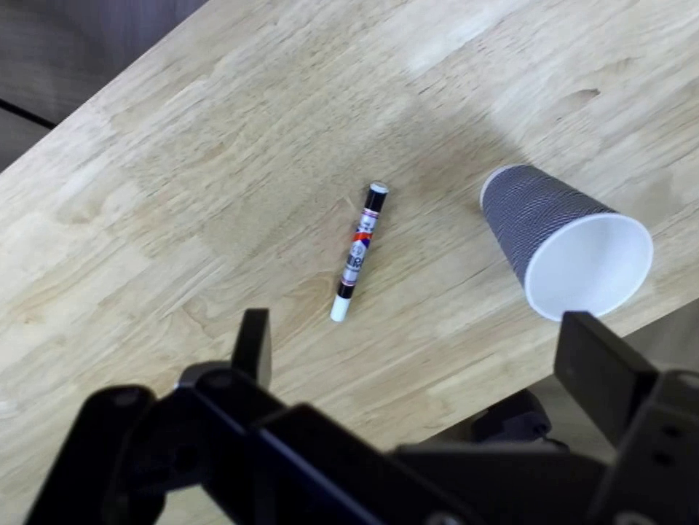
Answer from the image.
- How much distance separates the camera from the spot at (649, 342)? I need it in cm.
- The spot at (649, 342) sits about 158.4 cm away.
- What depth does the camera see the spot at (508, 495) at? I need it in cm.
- Looks like 8.7 cm.
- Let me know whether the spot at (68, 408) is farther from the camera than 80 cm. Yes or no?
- no
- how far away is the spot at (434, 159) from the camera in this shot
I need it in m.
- Its depth is about 0.472 m.
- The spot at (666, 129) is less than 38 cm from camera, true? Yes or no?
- no
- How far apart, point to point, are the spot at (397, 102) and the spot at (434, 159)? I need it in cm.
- Best guess: 6.1 cm.
